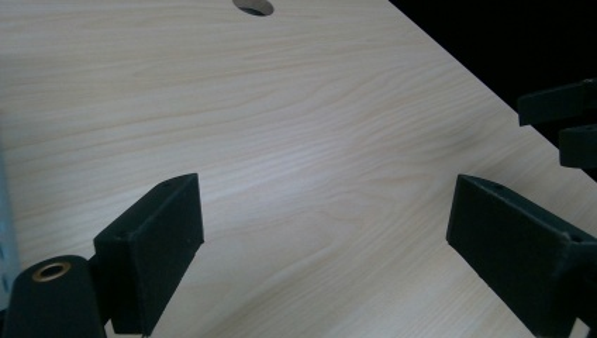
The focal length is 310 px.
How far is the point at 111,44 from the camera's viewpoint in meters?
0.258

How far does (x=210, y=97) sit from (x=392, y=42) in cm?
27.7

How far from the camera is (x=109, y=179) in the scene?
188 mm

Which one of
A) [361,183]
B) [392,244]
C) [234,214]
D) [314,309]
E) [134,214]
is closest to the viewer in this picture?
[134,214]

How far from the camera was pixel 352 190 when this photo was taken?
23.7cm

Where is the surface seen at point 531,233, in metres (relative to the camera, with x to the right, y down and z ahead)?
(0.052, 0.014, 0.066)

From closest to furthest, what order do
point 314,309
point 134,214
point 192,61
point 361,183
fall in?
point 134,214 → point 314,309 → point 361,183 → point 192,61

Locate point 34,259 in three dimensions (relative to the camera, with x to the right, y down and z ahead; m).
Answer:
(-0.132, 0.046, 0.152)

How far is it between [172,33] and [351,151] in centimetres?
20.3

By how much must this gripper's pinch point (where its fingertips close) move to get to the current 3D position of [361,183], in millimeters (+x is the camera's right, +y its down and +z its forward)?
(40, 6, 131)

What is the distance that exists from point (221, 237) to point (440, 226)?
0.553 feet

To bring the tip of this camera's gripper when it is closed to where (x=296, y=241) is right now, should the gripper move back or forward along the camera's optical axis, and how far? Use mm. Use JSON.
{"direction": "forward", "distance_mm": 86}

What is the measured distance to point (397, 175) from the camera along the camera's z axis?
0.856ft

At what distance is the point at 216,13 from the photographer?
0.329m

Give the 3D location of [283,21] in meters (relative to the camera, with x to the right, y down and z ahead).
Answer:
(-0.016, -0.173, 0.359)

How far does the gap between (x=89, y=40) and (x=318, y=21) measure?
0.253m

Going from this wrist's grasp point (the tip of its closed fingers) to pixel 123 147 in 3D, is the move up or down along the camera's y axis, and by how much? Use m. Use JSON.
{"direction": "up", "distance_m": 0.021}

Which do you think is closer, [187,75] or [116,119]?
[116,119]

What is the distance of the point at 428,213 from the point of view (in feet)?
0.805

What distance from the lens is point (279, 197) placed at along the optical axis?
21.4cm

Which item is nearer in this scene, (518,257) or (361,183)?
(518,257)

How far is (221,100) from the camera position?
254mm

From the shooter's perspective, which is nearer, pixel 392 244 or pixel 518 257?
pixel 518 257

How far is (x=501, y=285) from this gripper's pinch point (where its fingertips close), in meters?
0.059

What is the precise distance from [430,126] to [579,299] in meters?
0.281

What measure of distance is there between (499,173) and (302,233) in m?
0.227

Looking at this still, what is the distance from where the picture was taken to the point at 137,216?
0.068 meters
